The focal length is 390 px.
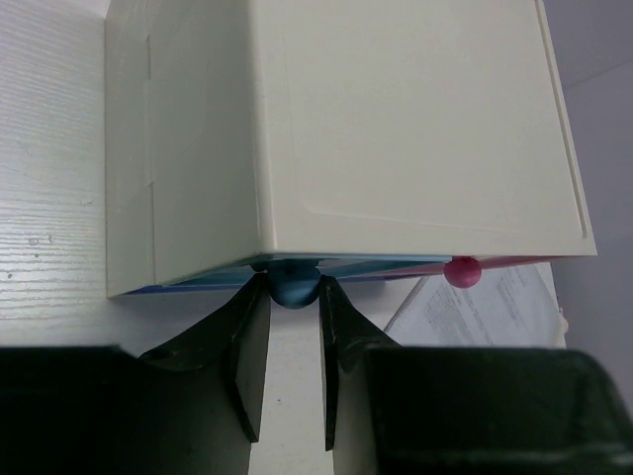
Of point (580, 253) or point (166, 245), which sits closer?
point (166, 245)

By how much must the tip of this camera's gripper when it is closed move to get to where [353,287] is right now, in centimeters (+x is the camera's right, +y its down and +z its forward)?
(4.2, 2.1, 17.1)

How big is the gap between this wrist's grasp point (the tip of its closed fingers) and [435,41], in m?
0.111

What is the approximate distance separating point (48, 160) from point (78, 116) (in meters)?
0.031

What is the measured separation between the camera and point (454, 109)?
0.498 ft

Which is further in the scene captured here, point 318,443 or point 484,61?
point 318,443

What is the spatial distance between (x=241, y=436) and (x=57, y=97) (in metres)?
0.208

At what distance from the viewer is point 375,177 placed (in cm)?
11.3

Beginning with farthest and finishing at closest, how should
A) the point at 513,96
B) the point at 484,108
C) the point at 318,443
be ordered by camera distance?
the point at 318,443 → the point at 513,96 → the point at 484,108

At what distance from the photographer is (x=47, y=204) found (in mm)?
197

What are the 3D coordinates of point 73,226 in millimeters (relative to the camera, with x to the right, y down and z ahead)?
(-124, -8, 202)

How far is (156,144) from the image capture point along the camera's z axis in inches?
5.72

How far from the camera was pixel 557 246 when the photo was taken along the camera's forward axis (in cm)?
19.4

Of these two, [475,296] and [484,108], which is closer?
[484,108]

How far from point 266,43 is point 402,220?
62 mm

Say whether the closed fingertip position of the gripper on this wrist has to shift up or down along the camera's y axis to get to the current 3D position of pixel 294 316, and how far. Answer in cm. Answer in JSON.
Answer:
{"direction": "down", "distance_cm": 3.7}

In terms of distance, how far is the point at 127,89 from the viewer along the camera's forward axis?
0.184 m

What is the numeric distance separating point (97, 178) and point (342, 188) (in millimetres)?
169

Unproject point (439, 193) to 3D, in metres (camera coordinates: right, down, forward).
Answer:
(0.045, -0.016, 0.134)

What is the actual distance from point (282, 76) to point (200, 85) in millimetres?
31

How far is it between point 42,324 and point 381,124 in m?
0.182

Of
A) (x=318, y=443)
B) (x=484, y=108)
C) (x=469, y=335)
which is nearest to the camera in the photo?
(x=484, y=108)

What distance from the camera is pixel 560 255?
0.195 metres

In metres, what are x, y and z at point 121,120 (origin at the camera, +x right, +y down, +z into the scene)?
(-0.094, -0.060, 0.192)

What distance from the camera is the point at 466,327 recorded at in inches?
16.11

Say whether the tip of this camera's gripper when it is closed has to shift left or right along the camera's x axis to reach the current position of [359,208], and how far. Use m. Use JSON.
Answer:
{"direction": "right", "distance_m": 0.019}

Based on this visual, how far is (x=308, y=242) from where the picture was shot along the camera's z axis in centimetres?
9.3
